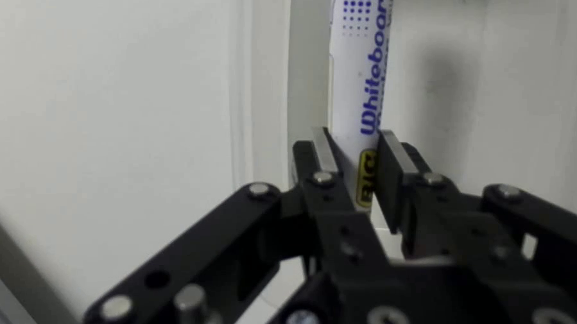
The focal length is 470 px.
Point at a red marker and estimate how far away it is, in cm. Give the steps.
Location: (365, 41)
Edges: (329, 77), (385, 80)
Span in pixels = sqrt((385 - 329)^2 + (80 - 77)^2) = 56 px
Actual span: about 1.8 cm
Distance = focal length * actual span / span in pixels = 470 * 1.8 / 56 = 15.1 cm
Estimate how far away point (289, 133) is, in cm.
23.7
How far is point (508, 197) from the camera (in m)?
0.122
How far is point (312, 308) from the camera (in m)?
0.088
